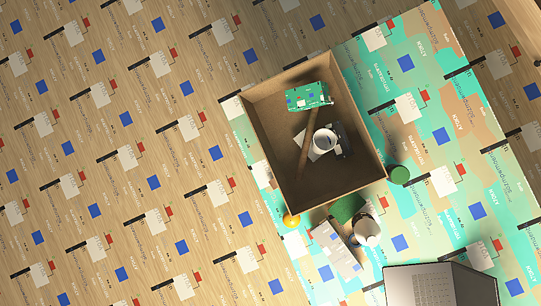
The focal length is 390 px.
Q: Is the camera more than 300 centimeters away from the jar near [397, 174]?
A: no
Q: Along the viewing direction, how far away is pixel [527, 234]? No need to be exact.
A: approximately 126 centimeters
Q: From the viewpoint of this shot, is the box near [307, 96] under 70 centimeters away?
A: no
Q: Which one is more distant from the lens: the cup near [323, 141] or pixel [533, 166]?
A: pixel [533, 166]
